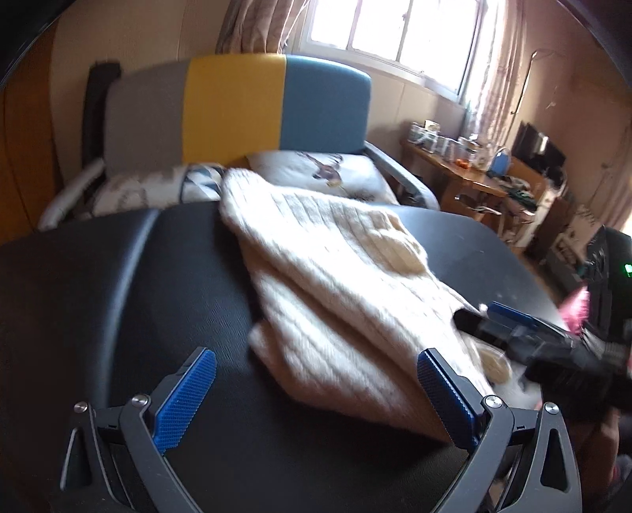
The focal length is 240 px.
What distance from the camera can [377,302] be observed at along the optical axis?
0.25m

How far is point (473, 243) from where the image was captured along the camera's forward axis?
1.680ft

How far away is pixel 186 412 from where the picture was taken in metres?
0.08

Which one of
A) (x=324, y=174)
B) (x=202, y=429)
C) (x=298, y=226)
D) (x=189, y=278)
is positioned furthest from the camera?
(x=324, y=174)

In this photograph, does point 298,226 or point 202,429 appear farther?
point 298,226

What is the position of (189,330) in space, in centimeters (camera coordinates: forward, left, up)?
(24.6, 14.3, -6.2)

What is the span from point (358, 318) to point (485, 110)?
64.26 inches

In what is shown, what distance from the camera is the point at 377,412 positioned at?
194 mm

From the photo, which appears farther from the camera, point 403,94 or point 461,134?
point 461,134

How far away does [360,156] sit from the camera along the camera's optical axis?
0.90 meters

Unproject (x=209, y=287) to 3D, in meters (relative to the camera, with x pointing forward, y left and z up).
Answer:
(0.292, 0.136, -0.015)

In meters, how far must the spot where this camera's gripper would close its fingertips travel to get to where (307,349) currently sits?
0.10

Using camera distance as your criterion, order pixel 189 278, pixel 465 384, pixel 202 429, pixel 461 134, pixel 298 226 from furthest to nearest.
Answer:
pixel 461 134, pixel 298 226, pixel 189 278, pixel 202 429, pixel 465 384

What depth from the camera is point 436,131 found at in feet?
3.67

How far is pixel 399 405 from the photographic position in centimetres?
19.0

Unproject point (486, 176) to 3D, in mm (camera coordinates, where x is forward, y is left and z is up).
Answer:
(1168, -1092, 635)

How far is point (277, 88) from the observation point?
2.259ft

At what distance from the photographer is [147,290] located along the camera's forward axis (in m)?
0.27

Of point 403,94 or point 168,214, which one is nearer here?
point 168,214

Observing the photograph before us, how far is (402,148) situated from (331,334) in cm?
140.1

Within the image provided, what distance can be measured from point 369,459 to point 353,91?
3.620ft

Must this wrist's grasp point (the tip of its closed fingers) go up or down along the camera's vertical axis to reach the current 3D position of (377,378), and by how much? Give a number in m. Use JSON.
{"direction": "down", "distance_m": 0.060}

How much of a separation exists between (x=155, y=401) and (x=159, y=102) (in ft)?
3.25

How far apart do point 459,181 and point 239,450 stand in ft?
3.96

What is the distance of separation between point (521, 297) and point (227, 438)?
600mm

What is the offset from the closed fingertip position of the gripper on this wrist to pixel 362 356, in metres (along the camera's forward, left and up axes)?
(0.090, -0.045, -0.043)

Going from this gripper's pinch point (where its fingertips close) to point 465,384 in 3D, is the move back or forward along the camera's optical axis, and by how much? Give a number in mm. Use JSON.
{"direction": "back", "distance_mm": 55}
